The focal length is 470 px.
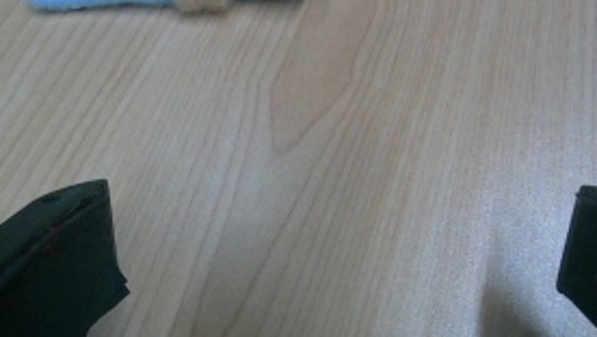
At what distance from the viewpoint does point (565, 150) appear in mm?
126

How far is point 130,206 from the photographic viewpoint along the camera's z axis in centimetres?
12.7

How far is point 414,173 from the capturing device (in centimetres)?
12.6

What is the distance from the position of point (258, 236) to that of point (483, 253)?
0.055 m

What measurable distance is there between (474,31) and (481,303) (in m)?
0.088

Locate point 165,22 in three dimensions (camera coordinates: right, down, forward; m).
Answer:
(-0.046, -0.051, 0.164)

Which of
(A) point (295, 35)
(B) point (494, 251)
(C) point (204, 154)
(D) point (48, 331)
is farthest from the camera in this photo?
(A) point (295, 35)

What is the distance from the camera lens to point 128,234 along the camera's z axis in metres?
0.123

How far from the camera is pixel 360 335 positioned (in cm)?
10.5

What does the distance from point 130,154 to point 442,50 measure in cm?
10.0

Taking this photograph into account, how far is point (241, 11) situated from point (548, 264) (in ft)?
0.402

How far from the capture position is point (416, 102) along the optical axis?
5.43 inches

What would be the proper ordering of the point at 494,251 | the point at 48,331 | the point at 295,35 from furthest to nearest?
the point at 295,35 > the point at 494,251 > the point at 48,331

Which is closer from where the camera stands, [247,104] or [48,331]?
[48,331]

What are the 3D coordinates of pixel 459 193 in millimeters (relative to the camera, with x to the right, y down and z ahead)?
(42, 7, 122)

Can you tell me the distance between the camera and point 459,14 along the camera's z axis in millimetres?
155

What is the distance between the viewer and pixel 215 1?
16.2 centimetres

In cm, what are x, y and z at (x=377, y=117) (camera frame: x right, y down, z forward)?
(2.3, -1.5, 13.6)

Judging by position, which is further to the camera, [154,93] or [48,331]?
[154,93]

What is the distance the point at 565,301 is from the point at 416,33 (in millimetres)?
90

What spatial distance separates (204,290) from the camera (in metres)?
0.113

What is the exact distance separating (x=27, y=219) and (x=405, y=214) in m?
0.084

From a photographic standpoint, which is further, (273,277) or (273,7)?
(273,7)
